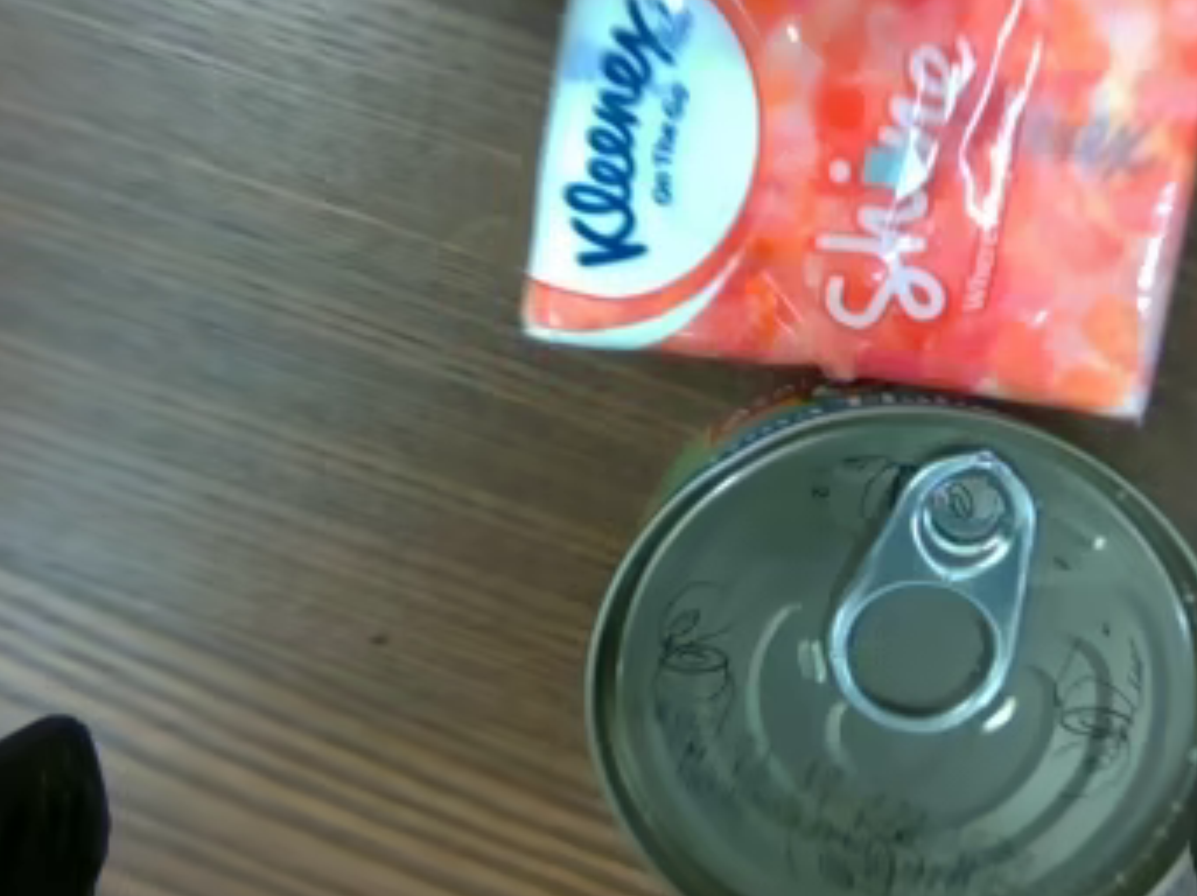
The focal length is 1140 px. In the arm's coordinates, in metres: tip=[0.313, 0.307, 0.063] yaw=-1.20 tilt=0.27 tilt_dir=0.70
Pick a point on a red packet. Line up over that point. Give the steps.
Red packet: pixel (866, 173)
Spot straight below the gripper: (679, 612)
Offset right in the image ≈ 0.019 m
Offset up in the image ≈ 0.049 m
Image right, in the arm's axes = (cos(yaw), sin(yaw)) = (cos(-1.20), sin(-1.20)) = (0.362, -0.932)
Image up, in the arm's axes = (-sin(yaw), cos(yaw)) = (0.932, 0.362)
Move = offset right × image right + offset up × image up = 0.019 × (0.362, -0.932) + 0.049 × (0.932, 0.362) = (0.053, 0.000) m
Goal = tip + move = (0.313, 0.307) + (0.053, 0.000) = (0.366, 0.307) m
Length of the move = √(0.053² + 0.000²) = 0.053 m
Lined up already (within 0.02 m)? 0.053 ≥ 0.02, so no
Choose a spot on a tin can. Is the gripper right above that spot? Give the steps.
Tin can: pixel (915, 673)
Spot straight below the gripper: (679, 612)
Offset right in the image ≈ 0.026 m
Offset up in the image ≈ -0.007 m
Image right, in the arm's axes = (cos(yaw), sin(yaw)) = (cos(-1.20), sin(-1.20)) = (0.362, -0.932)
Image up, in the arm's axes = (-sin(yaw), cos(yaw)) = (0.932, 0.362)
Move = offset right × image right + offset up × image up = 0.026 × (0.362, -0.932) + (-0.007) × (0.932, 0.362) = (0.003, -0.027) m
Goal = tip + move = (0.313, 0.307) + (0.003, -0.027) = (0.316, 0.280) m
Length of the move = √(0.003² + (-0.027)²) = 0.027 m
Lined up (within 0.02 m)? 0.027 ≥ 0.02, so no
